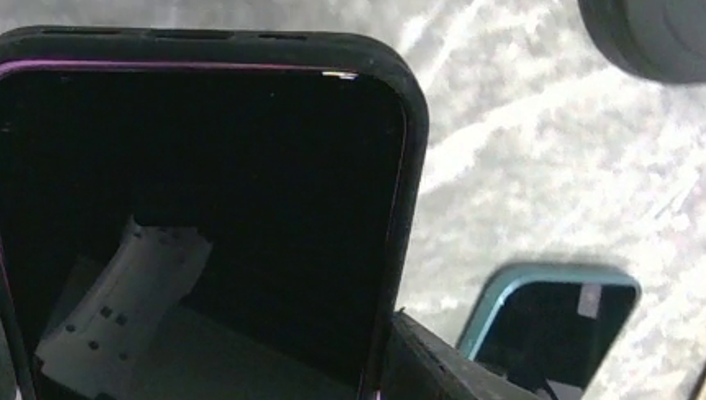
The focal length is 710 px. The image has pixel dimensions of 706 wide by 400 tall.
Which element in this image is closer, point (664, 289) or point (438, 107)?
point (438, 107)

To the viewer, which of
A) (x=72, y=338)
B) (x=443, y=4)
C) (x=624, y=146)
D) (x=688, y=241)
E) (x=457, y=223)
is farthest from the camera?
(x=688, y=241)

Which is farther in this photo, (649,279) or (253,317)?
(649,279)

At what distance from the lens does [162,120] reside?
0.355 ft

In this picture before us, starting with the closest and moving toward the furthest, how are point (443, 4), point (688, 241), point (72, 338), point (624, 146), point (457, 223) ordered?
point (72, 338) → point (443, 4) → point (457, 223) → point (624, 146) → point (688, 241)

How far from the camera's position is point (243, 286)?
12.7cm

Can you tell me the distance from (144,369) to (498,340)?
166mm

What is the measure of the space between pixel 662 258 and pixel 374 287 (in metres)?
0.211

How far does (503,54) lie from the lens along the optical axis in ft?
0.720

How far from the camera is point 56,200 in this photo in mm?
112

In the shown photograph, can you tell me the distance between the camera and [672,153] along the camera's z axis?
0.277 metres

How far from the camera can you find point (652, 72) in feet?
0.788

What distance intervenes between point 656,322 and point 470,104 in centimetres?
16.4

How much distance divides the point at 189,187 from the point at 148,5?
0.221 feet

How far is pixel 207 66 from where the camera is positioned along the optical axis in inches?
4.15

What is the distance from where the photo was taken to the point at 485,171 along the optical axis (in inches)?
9.38

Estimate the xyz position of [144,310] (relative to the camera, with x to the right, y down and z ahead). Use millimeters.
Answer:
(-38, 20, 126)

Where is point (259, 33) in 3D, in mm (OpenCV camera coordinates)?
(-15, -26, 110)

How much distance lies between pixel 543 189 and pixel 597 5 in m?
0.063

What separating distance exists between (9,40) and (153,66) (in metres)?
0.022

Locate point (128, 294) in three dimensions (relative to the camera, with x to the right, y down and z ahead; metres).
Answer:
(-0.041, 0.017, 0.123)

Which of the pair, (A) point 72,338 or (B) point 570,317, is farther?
(B) point 570,317

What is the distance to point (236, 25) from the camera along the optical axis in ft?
0.575
